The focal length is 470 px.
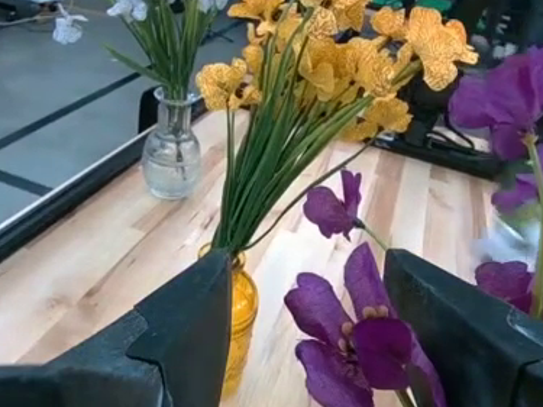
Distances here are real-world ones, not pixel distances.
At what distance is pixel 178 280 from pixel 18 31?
4144mm

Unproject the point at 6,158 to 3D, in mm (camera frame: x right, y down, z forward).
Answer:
(-1188, -202, 2067)

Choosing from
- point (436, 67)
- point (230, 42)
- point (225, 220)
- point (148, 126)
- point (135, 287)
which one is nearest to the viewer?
point (436, 67)

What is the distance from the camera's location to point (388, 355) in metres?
0.085

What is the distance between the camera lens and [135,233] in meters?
0.521

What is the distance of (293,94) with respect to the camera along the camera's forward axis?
0.241 meters

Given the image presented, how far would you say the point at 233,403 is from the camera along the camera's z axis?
0.371 m

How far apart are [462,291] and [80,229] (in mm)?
493

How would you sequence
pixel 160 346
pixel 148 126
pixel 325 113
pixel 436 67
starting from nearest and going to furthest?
pixel 160 346 < pixel 436 67 < pixel 325 113 < pixel 148 126

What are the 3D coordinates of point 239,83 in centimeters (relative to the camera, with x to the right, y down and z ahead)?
(-1.8, -6.7, 26.1)

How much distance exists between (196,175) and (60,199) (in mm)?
167

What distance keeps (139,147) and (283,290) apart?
1.034 feet

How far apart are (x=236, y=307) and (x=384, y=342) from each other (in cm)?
26.0

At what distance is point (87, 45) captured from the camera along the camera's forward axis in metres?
3.474

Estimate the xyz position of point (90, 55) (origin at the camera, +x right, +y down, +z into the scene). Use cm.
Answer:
(-130.8, -106.7, 332.7)

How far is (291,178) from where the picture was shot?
27.3 cm

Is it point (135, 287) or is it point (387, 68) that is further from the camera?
point (135, 287)

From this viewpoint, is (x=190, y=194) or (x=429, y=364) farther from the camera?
(x=190, y=194)

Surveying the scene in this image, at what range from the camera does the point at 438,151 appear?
815mm

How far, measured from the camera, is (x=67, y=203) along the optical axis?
0.531 m

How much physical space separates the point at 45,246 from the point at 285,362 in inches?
10.61

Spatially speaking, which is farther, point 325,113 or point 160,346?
point 325,113

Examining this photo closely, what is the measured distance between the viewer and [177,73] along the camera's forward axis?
1.650ft
